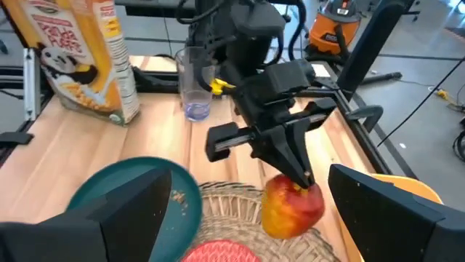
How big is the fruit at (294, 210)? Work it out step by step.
Actual size: about 7.1 cm
Edge pixels: (261, 201), (320, 217)
Size in pixels = sqrt((320 - 261)^2 + (217 - 201)^2) = 61 px
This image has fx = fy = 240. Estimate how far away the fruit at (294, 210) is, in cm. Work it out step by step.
Depth = focal length * actual size / size in pixels = 240 * 7.1 / 61 = 27.9 cm
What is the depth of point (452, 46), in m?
3.25
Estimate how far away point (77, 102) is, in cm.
49.5
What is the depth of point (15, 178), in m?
0.40
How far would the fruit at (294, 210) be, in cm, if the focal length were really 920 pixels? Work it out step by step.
Depth = focal length * actual size / size in pixels = 920 * 7.1 / 61 = 107.1 cm
